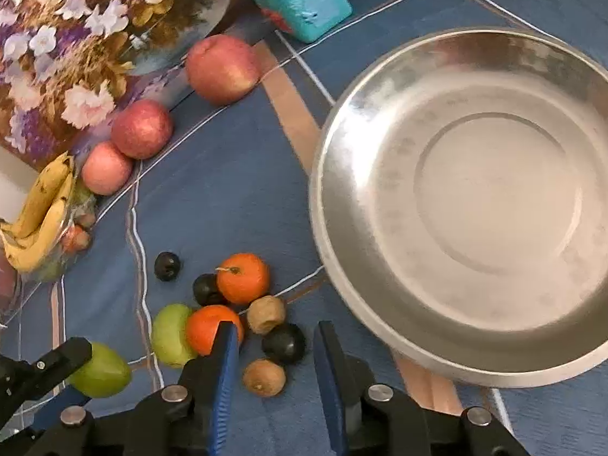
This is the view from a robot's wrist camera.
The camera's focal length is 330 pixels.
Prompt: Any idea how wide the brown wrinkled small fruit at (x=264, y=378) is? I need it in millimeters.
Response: 26 millimeters.

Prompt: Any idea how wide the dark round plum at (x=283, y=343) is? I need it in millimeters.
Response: 27 millimeters.

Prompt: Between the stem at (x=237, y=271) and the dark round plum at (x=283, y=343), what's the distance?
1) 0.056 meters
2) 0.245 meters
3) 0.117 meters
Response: 1

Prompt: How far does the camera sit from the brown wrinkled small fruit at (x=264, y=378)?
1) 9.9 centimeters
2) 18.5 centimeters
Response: 2

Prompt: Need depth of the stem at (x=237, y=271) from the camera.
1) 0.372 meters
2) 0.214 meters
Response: 2

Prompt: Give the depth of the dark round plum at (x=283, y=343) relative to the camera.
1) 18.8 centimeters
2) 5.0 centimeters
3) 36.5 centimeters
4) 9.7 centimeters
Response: 1

